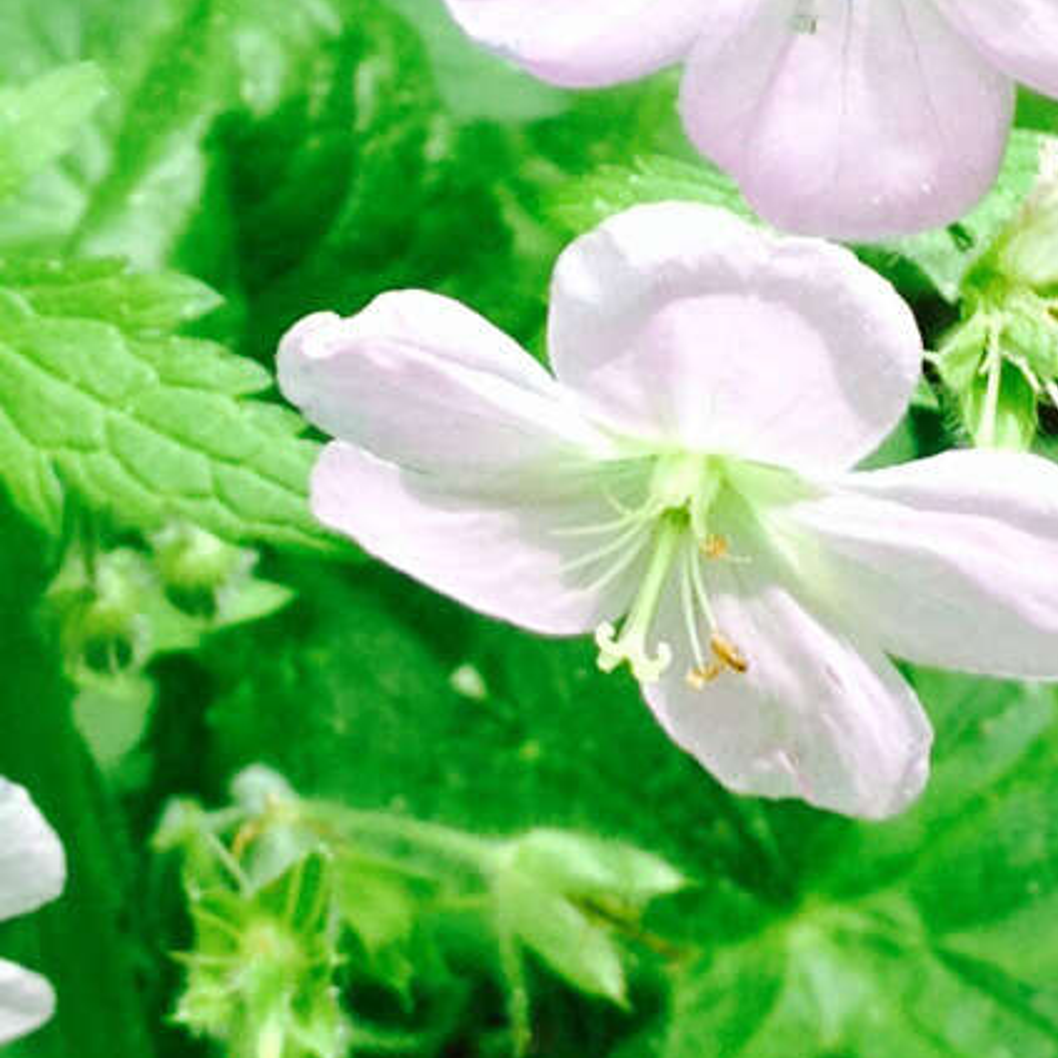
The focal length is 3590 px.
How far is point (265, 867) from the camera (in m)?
0.166
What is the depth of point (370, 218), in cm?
18.6
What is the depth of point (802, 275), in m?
0.132
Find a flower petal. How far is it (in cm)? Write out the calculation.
Location: (732, 338)
Edges: (550, 288), (912, 388)
Size in the image = sqrt((912 - 550)**2 + (388 - 288)**2) = 376 px
True size ~ 1.4 cm
Depth = focal length * true size / size in the image = 3590 * 1.4 / 376 = 13.4 cm
